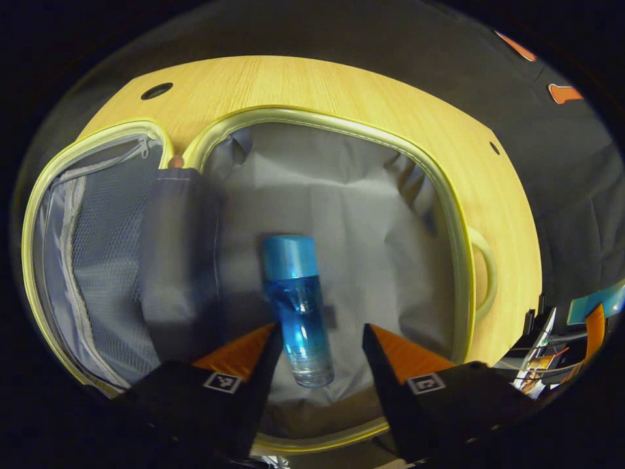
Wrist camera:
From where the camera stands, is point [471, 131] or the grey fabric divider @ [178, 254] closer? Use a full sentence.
Comparing how far point [471, 131] and the grey fabric divider @ [178, 254] are from the camera, the nearer is the grey fabric divider @ [178, 254].

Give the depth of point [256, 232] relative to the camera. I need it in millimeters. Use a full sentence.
From where the picture was taken, point [256, 232] is about 172 mm away.

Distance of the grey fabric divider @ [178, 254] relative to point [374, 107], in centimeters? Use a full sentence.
A string stretched from point [374, 107] to the grey fabric divider @ [178, 254] would measure 36.3 cm.

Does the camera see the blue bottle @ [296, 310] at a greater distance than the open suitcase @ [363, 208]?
no

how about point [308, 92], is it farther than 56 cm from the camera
no

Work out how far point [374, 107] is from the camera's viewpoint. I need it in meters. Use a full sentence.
Relative to the camera, point [374, 107] sits at a depth of 0.282 m.

